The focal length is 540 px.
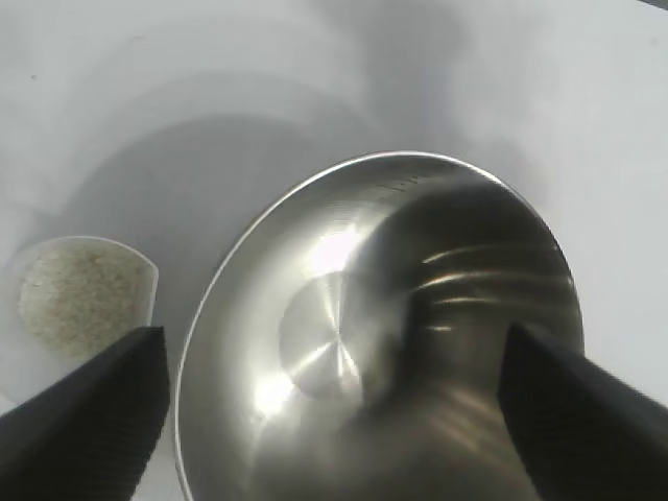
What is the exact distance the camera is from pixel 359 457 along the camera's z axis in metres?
0.31

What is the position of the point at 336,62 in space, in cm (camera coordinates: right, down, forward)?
(-0.3, -10.9, 33.9)

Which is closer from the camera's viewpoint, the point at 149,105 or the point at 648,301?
the point at 149,105

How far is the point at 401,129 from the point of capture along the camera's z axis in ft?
1.17

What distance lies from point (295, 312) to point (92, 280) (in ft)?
0.37

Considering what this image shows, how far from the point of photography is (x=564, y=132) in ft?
1.34

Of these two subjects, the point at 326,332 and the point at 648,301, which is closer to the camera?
the point at 326,332

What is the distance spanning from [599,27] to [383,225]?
0.26 meters

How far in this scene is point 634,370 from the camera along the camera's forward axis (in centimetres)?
42.7

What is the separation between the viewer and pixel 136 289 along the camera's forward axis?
0.29 meters

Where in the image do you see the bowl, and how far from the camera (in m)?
[344,346], 0.331 m

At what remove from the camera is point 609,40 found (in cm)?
42.8

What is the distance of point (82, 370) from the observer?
0.320 ft

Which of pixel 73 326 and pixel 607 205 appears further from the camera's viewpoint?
pixel 607 205

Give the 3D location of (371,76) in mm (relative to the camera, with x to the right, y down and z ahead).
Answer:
(20, -103, 348)

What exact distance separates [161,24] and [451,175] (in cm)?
18.0

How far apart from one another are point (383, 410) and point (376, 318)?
0.180 ft

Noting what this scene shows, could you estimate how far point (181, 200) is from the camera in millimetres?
305
